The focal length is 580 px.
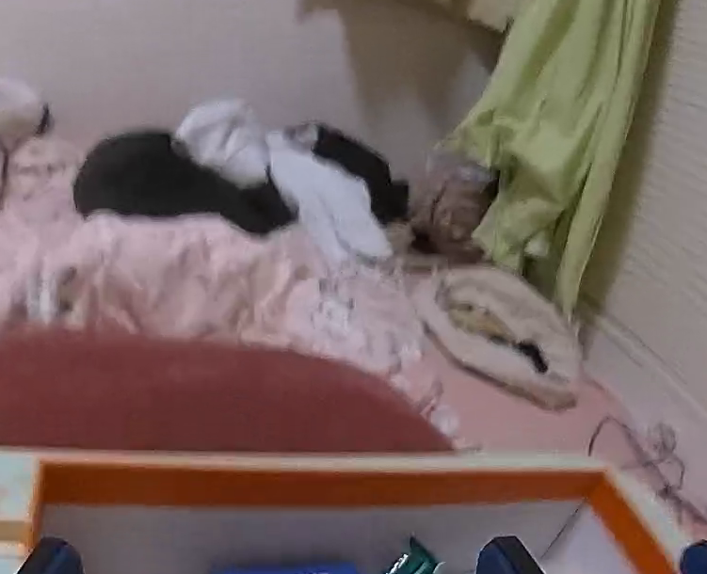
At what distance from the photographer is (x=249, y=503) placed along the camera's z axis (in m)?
0.181

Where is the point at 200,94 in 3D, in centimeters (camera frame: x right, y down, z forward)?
(-32.3, -43.8, 121.2)

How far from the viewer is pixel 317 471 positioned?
18.8 cm

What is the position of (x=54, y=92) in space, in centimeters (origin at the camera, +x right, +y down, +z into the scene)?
(-62.4, -44.9, 109.0)

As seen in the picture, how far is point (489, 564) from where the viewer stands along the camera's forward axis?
0.097 metres

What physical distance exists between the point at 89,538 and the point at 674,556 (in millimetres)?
233

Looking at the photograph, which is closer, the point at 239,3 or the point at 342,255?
the point at 342,255

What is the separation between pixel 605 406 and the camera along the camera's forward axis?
92.5cm

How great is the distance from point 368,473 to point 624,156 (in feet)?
3.377

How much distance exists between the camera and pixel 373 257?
1.036m

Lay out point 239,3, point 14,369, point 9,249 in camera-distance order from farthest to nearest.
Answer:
1. point 239,3
2. point 9,249
3. point 14,369

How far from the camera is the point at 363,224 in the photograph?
3.508 ft

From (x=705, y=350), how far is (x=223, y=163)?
89.0 centimetres

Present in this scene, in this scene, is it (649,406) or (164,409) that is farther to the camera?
(649,406)

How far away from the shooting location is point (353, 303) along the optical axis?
35.33 inches

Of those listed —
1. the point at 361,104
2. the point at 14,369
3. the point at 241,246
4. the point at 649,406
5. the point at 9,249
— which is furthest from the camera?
the point at 361,104

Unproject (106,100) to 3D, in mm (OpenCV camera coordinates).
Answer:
(-517, -427, 1141)

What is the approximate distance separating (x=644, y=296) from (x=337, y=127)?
784 millimetres

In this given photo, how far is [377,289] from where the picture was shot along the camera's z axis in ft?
3.199

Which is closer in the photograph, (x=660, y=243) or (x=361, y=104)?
(x=660, y=243)

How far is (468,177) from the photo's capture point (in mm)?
1235

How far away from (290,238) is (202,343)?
0.634 meters

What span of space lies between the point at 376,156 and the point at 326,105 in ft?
0.736
